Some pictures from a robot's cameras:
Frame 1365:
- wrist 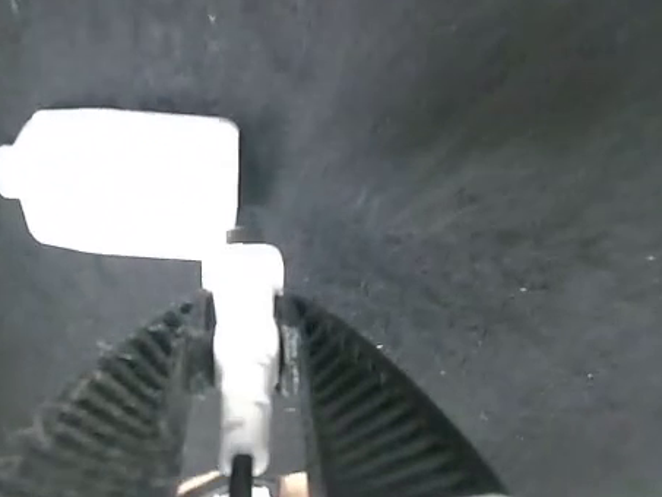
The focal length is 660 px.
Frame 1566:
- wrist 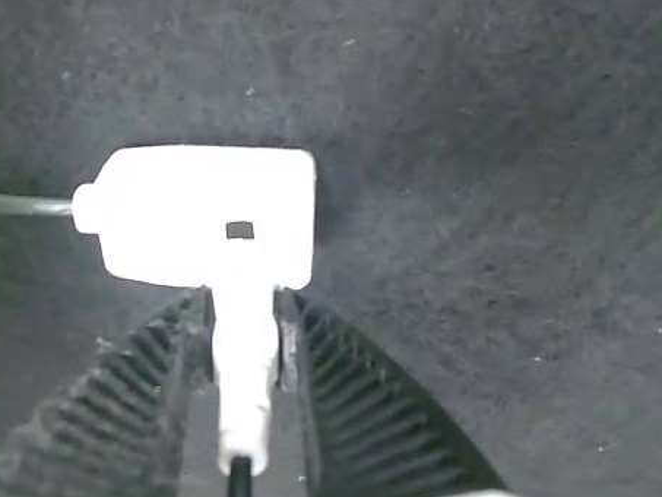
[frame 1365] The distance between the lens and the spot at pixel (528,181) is 16.4 centimetres.
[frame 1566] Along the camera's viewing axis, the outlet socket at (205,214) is 14.8 centimetres out.
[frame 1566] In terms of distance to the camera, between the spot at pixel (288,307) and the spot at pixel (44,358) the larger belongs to the spot at pixel (44,358).
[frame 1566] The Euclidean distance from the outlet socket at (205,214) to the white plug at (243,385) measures 4.5 centimetres.
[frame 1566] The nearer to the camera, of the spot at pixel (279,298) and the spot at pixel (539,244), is the spot at pixel (279,298).
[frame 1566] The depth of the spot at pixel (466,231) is 16.9 centimetres.
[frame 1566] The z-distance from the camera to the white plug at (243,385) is 12.0 centimetres.
